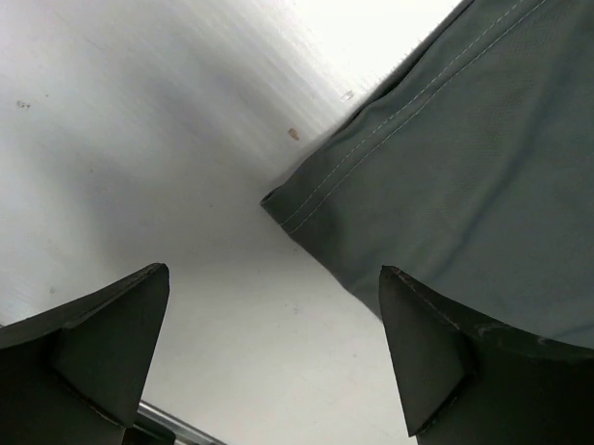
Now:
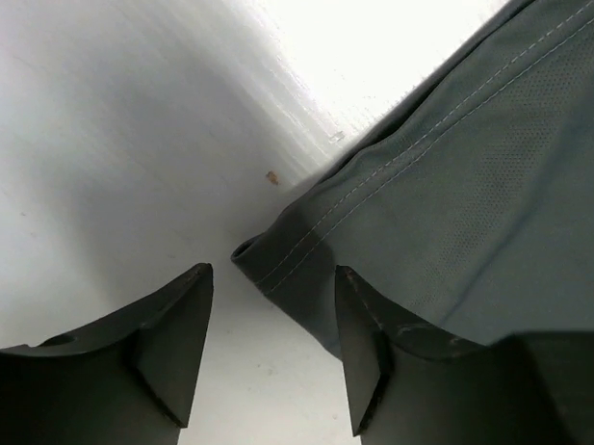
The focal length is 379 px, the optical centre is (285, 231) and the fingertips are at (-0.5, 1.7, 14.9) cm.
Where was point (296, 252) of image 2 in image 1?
[314, 196]
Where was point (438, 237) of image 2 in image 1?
[440, 183]
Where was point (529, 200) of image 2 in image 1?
[522, 147]
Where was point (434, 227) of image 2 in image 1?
[436, 175]
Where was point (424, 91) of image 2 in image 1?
[420, 52]
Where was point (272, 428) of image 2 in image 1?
[299, 364]
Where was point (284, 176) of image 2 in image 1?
[303, 132]
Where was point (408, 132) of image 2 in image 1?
[407, 88]
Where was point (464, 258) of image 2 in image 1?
[464, 202]
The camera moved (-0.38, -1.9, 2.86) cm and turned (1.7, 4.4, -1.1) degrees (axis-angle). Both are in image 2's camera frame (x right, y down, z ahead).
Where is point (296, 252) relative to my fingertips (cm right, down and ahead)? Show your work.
In image 1: (314, 196)
Lens distortion: small
Corrected for the turn = (314, 196) rotated by (-1.7, -4.4, 1.1) degrees = (285, 208)
Disparity in y = 208 - 252 = -44 px
Pixels from centre = 208 - 231 = -23 px
Depth = (focal length × move down - pixels from centre × move ahead) / disparity = (379 × (-1.9) - (-23) × 2.86) / (-44) = (-720.1 - (-65.78)) / (-44) = -654.32 / (-44) = 14.9 cm
Right of the camera = (x - centre x) × depth / focal length = (296 - 285) × 14.9 / 379 = 0.4 cm
Down from the camera = (y - centre y) × depth / focal length = (252 - 231) × 14.9 / 379 = 0.8 cm
From the fingertips = (right, down, depth) - fingertips = (0.4, 0.8, 14.9) - (-0.5, 1.7, 14.9) = (0.9, -0.9, 0.0) cm
Is that point where the fingertips would close? maybe
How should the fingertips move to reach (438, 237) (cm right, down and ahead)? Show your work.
In image 1: (440, 183)
Lens distortion: small
Corrected for the turn = (440, 183) rotated by (-1.7, -4.4, 1.1) degrees = (407, 198)
Disparity in y = 198 - 237 = -39 px
Pixels from centre = 198 - 231 = -33 px
Depth = (focal length × move down - pixels from centre × move ahead) / disparity = (379 × (-1.9) - (-33) × 2.86) / (-39) = (-720.1 - (-94.38)) / (-39) = -625.72 / (-39) = 16.0 cm
Right of the camera = (x - centre x) × depth / focal length = (438 - 285) × 16.0 / 379 = 6.5 cm
Down from the camera = (y - centre y) × depth / focal length = (237 - 231) × 16.0 / 379 = 0.3 cm
From the fingertips = (right, down, depth) - fingertips = (6.5, 0.3, 16.0) - (-0.5, 1.7, 14.9) = (7.0, -1.4, 1.1) cm
Is that point where the fingertips would close? no
